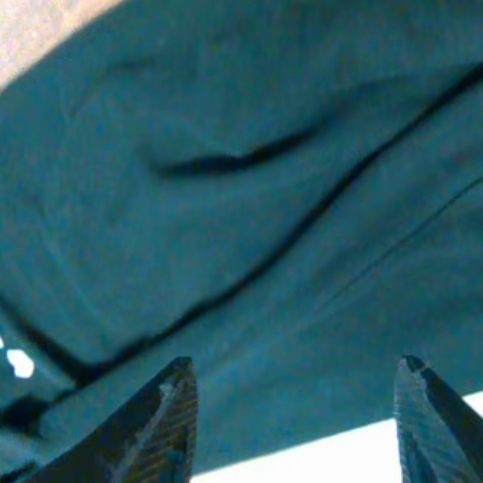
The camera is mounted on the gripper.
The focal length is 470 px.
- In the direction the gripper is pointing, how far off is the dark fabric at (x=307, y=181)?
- 16.6 cm
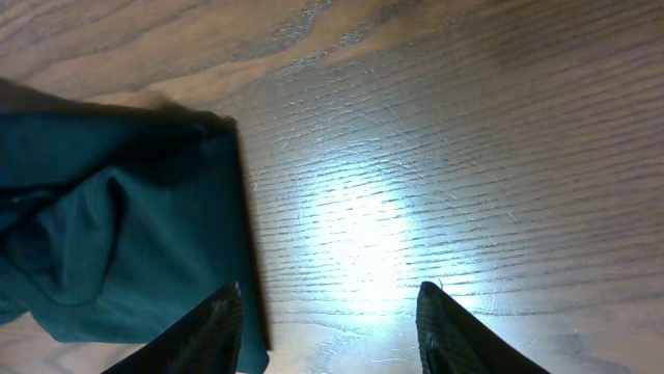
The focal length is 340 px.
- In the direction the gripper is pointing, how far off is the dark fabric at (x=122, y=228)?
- 12.1 cm
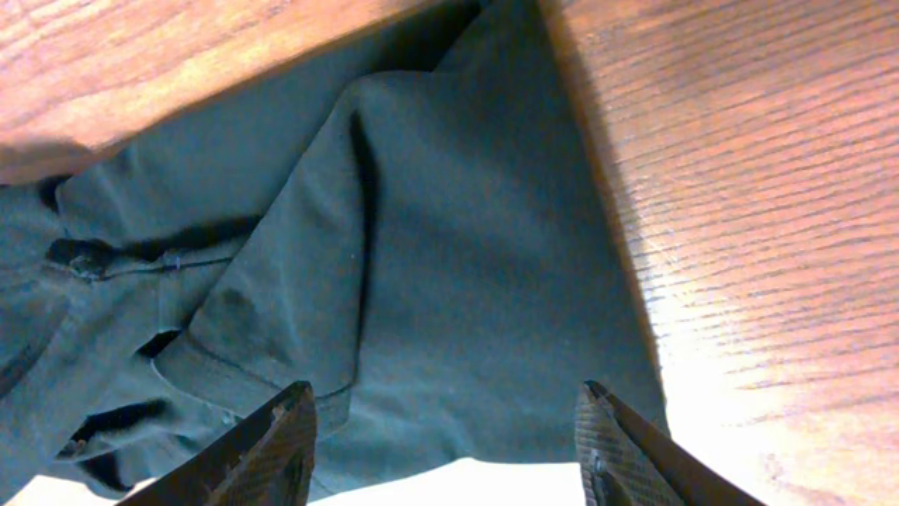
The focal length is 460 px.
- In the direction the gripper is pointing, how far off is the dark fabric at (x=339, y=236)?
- 9.7 cm
